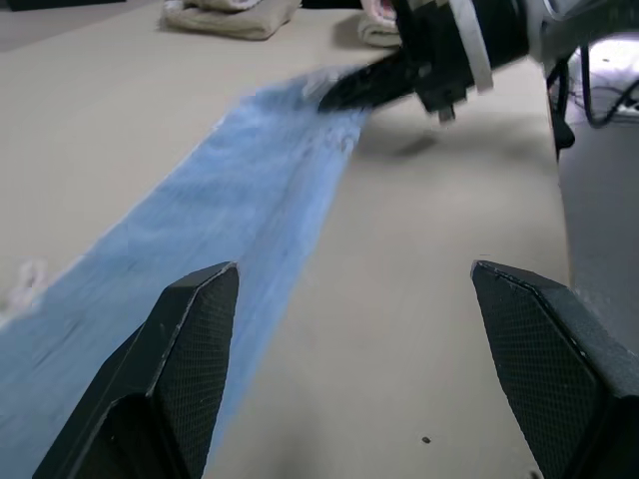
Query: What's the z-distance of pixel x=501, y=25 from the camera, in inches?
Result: About 8.9 inches.
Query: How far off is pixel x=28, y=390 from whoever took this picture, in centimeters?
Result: About 14.8 centimeters from the camera.
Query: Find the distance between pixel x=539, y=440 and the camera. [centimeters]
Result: Estimated at 7.2 centimeters.
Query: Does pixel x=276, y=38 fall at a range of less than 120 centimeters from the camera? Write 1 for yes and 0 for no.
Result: 1
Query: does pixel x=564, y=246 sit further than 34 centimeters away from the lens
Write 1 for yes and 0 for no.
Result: 0
